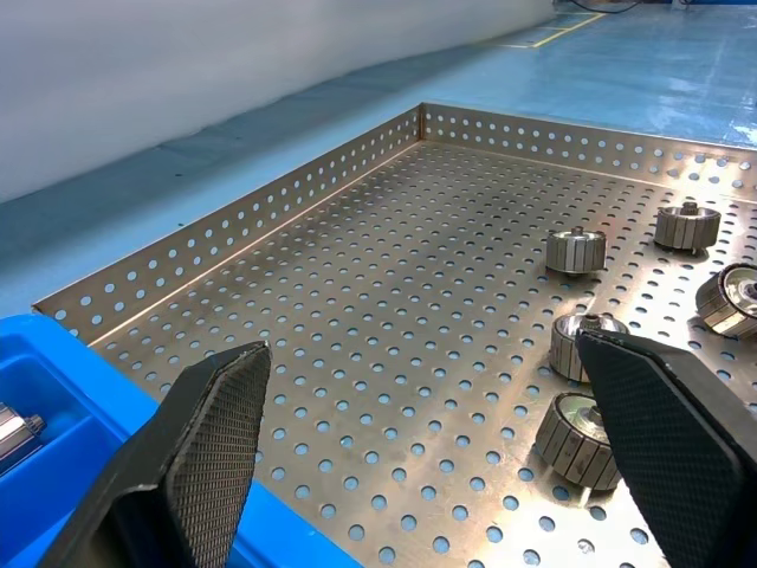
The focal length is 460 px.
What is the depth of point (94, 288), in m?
0.269
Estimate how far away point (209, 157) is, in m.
0.461
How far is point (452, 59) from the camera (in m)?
0.739
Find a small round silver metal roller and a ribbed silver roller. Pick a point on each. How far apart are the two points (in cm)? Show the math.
Small round silver metal roller: at (576, 249), depth: about 29.3 cm
Ribbed silver roller: at (726, 298), depth: about 24.5 cm
Gap in the image plane: about 6.9 cm
Depth gap = 29.3 - 24.5 = 4.8 cm
Straight-line distance = sqrt(gap in the image plane^2 + depth gap^2) = sqrt(6.9^2 + 4.8^2) = 8.4 cm
